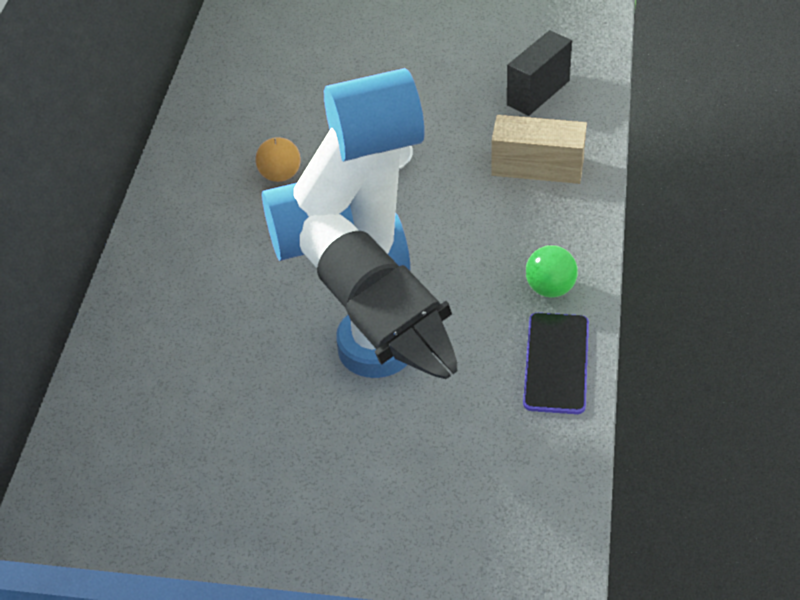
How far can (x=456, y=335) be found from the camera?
172.5cm

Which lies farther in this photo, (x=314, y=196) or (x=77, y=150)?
(x=77, y=150)

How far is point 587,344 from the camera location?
5.566ft

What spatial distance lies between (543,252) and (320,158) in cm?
46.4

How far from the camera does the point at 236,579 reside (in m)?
1.500

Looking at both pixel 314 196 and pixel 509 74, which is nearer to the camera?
pixel 314 196

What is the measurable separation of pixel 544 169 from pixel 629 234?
3.268ft

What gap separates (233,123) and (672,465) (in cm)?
102.7

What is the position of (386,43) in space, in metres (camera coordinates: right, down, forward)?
(-0.021, -0.406, 2.141)

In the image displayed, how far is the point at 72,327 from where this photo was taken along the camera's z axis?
176.4 cm

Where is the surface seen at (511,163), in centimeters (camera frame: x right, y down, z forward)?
(15.7, -19.2, 189.9)

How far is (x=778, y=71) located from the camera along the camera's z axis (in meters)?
3.191

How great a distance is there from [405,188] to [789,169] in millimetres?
1354

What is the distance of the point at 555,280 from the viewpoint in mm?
1716

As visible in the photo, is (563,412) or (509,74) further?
(509,74)

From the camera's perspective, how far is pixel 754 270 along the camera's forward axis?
108.90 inches

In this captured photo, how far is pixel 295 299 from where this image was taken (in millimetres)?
1779
